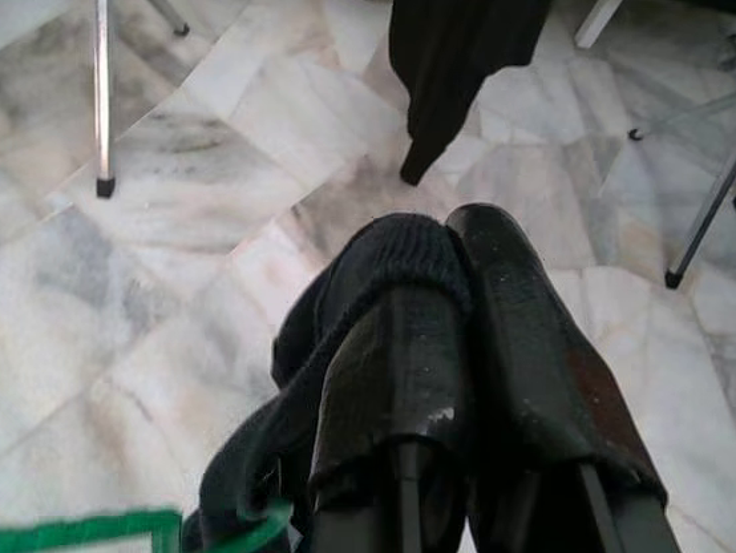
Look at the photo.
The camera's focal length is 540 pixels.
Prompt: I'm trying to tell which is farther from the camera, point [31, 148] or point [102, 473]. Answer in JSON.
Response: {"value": "point [31, 148]"}

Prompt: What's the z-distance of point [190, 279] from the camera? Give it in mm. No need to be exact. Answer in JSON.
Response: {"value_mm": 869}

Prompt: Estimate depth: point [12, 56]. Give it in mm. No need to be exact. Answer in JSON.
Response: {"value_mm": 1005}

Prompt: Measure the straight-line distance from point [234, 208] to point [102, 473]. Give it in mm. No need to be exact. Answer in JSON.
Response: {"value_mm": 466}

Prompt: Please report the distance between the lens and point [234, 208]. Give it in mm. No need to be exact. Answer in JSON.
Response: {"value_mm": 948}

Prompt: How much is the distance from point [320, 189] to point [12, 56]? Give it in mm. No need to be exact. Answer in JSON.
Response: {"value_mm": 633}

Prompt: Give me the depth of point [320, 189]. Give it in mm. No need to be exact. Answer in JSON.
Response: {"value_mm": 1004}

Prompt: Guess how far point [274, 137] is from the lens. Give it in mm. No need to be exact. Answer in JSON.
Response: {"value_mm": 1041}

